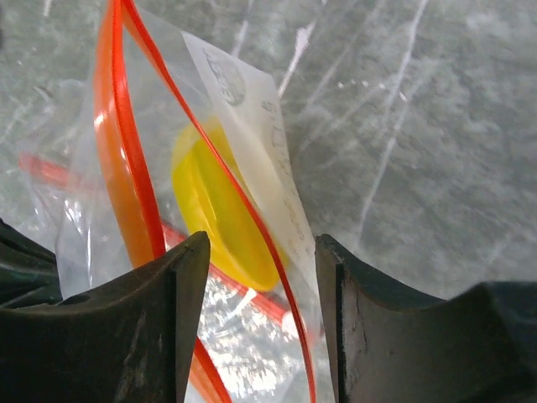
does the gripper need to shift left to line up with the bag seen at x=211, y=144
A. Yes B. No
A
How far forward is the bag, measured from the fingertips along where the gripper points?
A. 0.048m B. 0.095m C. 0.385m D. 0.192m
A
